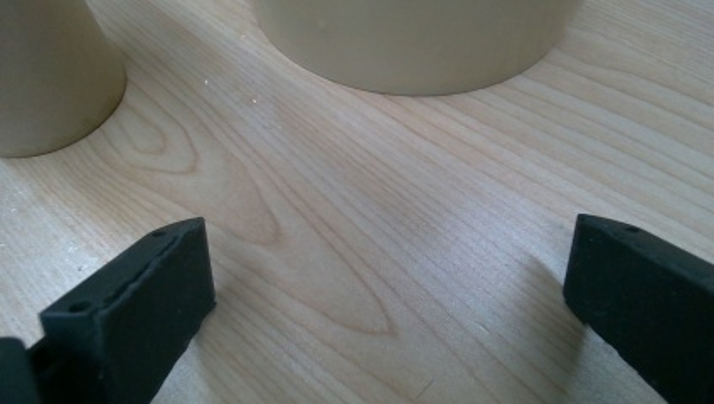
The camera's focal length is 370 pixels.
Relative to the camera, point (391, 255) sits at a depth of 10.1 centimeters.
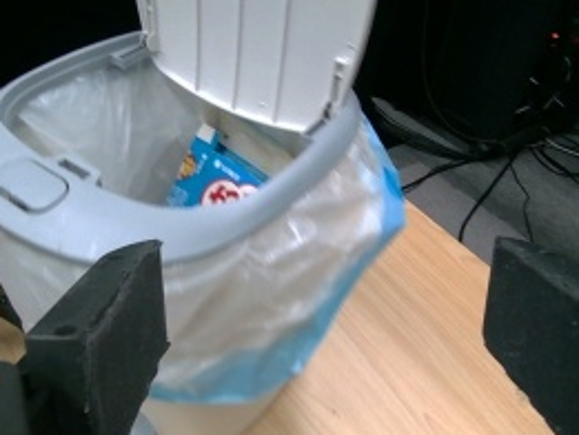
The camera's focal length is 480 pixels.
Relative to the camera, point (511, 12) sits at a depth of 143.7 centimeters.
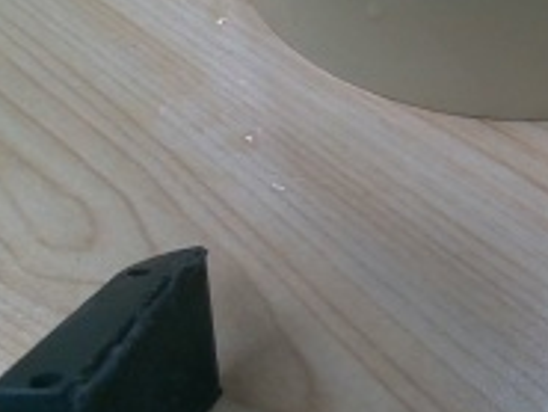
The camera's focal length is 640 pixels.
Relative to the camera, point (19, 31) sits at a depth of 15.4 centimeters.
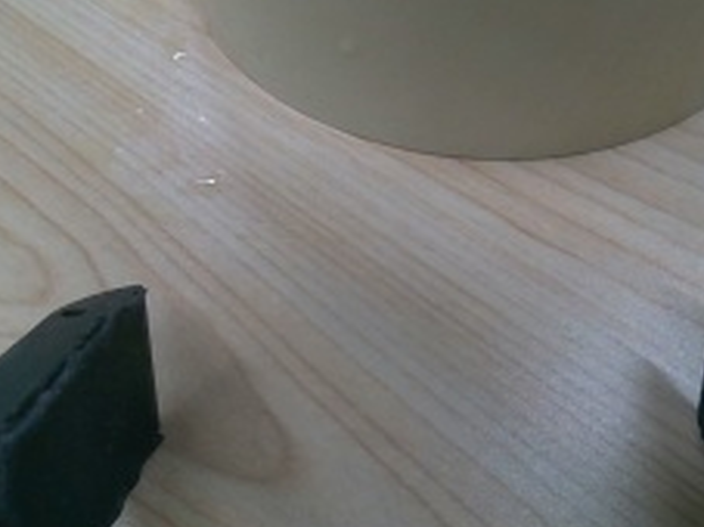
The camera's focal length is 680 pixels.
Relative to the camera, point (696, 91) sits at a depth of 11.9 centimeters.
